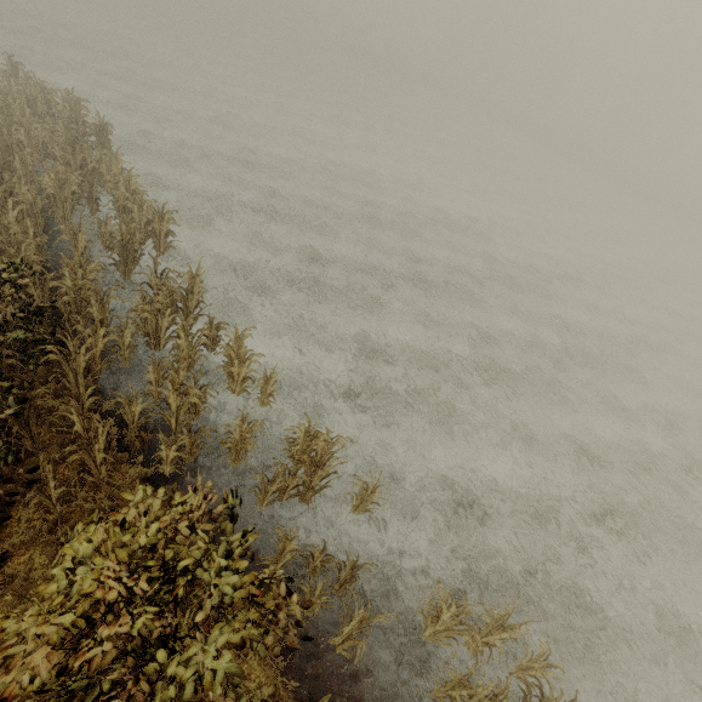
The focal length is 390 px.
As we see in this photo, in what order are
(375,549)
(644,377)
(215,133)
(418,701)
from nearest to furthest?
(418,701) → (375,549) → (644,377) → (215,133)

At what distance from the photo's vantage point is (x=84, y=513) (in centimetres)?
678

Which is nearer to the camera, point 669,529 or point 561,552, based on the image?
point 561,552

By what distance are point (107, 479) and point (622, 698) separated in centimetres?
1030

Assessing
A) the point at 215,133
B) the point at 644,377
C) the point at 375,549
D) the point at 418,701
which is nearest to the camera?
the point at 418,701

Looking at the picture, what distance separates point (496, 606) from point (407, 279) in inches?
449

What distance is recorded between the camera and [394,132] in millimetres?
34557

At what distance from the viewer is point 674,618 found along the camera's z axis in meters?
8.91

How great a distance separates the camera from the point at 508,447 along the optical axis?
36.3ft

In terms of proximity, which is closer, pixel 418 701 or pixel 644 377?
pixel 418 701

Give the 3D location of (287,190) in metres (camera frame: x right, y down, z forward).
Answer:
(-3.05, -7.76, 18.57)

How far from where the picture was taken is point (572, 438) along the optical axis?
12144 millimetres

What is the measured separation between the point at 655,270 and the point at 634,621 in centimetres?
2647

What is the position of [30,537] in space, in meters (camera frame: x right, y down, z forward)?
(-5.06, 2.94, 6.20)

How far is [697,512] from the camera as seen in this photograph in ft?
37.8

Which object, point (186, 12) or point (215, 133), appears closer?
point (215, 133)

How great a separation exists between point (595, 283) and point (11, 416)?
83.5ft

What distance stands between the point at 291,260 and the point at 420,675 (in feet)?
40.3

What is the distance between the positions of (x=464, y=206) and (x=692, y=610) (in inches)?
871

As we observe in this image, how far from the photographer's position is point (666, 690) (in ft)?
25.5

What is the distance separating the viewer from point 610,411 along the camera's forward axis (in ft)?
45.0
